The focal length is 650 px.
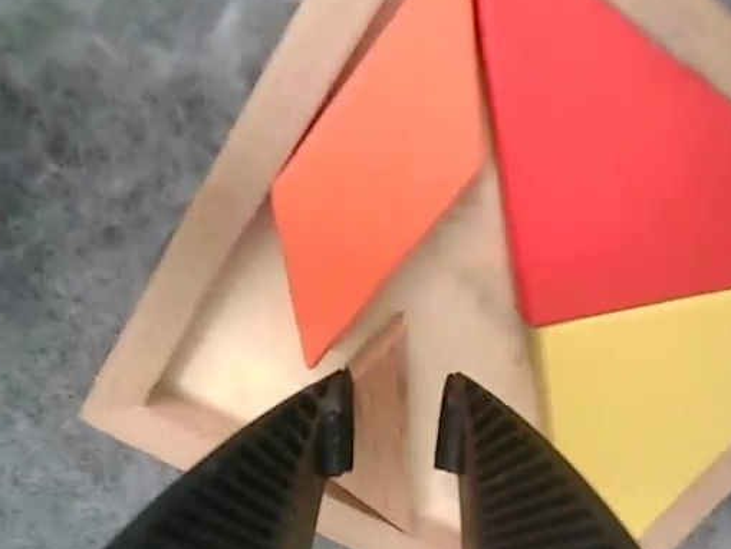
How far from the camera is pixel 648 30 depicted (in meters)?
0.098

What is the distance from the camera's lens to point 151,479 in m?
0.142

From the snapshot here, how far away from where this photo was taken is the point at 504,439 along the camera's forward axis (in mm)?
103

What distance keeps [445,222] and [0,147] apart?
0.259ft

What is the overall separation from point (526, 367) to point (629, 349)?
0.020 meters

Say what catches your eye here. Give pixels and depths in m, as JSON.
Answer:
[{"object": "orange parallelogram", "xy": [382, 190], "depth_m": 0.108}, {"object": "small wood-coloured triangle", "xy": [379, 441], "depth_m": 0.126}, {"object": "yellow triangle", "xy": [665, 390], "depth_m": 0.120}, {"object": "square wooden tray", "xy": [204, 262], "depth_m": 0.116}, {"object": "large red triangle", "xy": [619, 163], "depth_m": 0.104}]

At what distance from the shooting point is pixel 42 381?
0.135 m

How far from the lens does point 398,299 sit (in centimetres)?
12.3

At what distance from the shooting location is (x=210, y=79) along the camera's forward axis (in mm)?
112

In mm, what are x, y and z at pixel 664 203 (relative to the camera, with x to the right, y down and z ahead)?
(50, -12, 106)

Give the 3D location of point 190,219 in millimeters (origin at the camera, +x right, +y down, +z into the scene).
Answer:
(-30, -10, 115)

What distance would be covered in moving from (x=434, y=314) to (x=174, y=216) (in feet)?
0.169

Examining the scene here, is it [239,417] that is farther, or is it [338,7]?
[239,417]

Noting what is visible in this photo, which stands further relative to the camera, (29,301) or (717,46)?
(29,301)

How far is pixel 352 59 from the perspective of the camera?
10.4cm

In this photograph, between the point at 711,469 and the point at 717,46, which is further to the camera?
the point at 711,469

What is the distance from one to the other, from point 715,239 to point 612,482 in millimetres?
53

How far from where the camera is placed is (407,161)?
0.106 meters
